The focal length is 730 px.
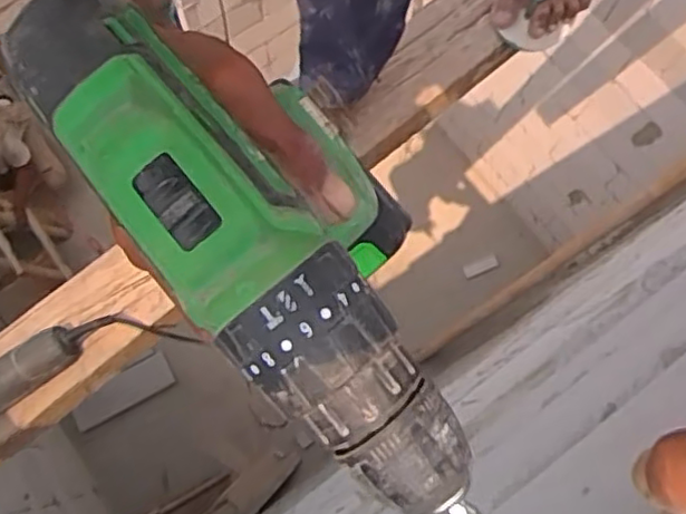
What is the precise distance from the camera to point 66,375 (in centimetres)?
83.1

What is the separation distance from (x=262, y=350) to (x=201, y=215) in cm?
4.2

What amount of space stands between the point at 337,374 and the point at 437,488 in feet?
0.147

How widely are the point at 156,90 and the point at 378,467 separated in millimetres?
125

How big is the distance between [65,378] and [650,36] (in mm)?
2327

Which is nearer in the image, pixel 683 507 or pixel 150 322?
pixel 683 507

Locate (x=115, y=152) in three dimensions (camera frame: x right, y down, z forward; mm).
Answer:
(-64, -29, 201)

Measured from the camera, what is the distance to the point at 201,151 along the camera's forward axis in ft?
0.669

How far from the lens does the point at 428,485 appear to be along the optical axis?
8.40 inches

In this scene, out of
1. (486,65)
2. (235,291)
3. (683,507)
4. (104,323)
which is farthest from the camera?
(486,65)

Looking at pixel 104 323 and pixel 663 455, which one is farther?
pixel 104 323

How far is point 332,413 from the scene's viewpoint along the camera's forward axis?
21.2 centimetres

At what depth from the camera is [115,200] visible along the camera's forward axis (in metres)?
0.209

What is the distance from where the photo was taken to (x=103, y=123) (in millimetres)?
198

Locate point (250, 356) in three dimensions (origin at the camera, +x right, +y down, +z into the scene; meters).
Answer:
(-0.027, 0.028, 0.211)

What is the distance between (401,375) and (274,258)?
0.167 feet

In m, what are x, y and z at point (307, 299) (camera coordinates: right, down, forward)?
(-0.011, 0.012, 0.206)

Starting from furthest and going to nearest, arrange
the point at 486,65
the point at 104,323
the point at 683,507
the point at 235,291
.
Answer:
the point at 486,65 → the point at 104,323 → the point at 683,507 → the point at 235,291

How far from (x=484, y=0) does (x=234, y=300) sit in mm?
891

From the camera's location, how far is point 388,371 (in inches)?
8.46

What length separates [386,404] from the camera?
211 millimetres

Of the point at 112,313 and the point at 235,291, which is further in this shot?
the point at 112,313

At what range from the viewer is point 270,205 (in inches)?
8.18
